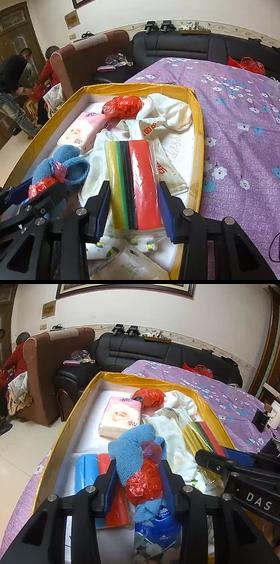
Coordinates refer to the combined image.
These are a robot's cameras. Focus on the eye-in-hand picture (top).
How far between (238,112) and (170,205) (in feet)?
0.829

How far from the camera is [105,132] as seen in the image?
0.175 metres

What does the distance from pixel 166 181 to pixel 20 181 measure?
21.0cm

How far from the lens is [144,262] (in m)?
0.076

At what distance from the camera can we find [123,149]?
0.126m

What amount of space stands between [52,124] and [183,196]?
0.229 metres

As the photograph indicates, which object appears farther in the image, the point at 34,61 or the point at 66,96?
the point at 34,61

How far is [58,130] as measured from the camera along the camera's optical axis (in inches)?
8.94

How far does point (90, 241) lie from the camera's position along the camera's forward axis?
0.195ft

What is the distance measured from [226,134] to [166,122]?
10.1cm

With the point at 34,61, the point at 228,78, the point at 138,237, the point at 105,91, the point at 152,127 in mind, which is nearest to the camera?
the point at 138,237

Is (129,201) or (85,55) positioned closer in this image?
(129,201)

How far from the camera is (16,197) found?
0.331 ft

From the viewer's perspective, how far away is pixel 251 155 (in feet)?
0.534

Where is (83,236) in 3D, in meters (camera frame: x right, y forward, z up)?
(-0.030, 0.059, -0.051)

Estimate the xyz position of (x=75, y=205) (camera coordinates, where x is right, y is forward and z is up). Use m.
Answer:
(-0.076, 0.143, -0.078)

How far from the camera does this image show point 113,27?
1.407 metres

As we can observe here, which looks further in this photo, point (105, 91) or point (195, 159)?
point (105, 91)

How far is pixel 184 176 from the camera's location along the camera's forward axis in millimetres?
159

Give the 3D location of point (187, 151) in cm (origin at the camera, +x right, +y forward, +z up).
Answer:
(6.3, 18.3, -1.5)

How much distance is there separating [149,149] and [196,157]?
56 millimetres

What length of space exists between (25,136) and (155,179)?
2.478 meters

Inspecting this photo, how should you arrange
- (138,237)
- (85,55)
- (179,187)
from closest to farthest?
1. (138,237)
2. (179,187)
3. (85,55)
